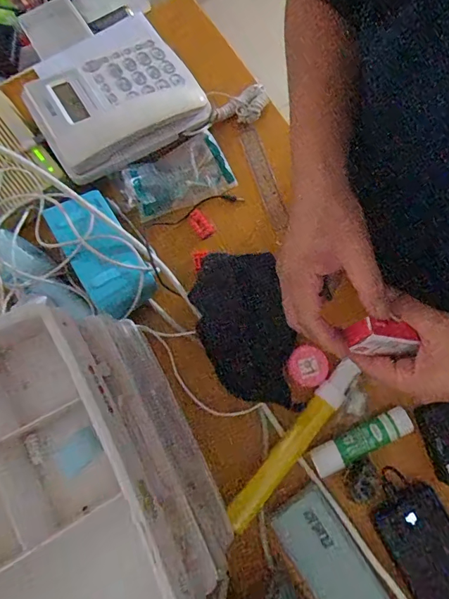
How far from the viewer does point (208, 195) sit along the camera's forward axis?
1.736 ft

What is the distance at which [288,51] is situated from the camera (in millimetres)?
341

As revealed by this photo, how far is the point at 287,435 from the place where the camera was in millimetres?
465

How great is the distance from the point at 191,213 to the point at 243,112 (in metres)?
0.156

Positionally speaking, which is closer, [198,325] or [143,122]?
[198,325]

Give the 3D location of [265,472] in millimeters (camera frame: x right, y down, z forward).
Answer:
(45, 179, 459)

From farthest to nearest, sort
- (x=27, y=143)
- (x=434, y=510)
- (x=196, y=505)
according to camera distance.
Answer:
(x=27, y=143) > (x=434, y=510) > (x=196, y=505)

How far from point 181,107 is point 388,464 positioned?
19.89 inches

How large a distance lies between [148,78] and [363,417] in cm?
50.2

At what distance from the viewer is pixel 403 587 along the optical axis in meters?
0.440

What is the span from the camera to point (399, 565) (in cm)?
44.7

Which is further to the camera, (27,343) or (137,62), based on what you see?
(137,62)

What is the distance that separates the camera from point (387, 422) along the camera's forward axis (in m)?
0.459

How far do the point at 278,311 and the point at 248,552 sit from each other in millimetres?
236

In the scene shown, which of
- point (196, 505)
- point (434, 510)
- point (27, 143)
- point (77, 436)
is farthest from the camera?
point (27, 143)

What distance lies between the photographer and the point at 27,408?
1.011 ft

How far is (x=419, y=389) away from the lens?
304 mm

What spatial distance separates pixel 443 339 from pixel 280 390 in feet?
0.688

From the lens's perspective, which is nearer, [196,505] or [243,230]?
[196,505]

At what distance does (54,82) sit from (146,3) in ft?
2.925

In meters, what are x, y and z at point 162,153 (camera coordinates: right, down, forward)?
(-0.080, -0.191, 0.527)

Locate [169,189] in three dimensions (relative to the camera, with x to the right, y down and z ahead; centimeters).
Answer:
(-6.9, -14.1, 51.8)

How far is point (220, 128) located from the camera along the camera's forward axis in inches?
20.89
